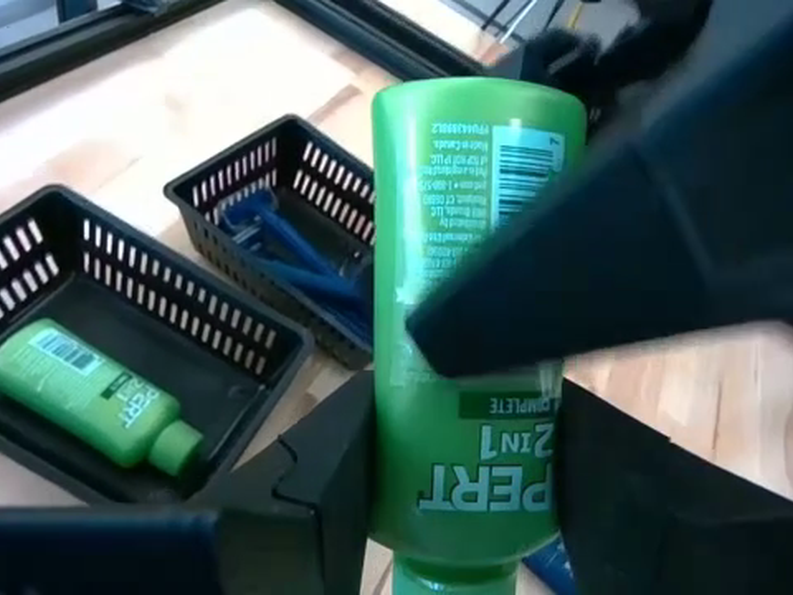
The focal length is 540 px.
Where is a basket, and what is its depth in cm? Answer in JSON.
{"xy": [56, 263], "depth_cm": 28.2}
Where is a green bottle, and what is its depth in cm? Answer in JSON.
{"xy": [45, 369], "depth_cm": 24.0}
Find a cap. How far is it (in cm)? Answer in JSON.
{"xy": [174, 448], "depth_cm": 24.5}
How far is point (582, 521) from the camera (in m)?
0.082
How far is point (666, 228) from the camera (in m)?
0.063
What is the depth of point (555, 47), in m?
0.142
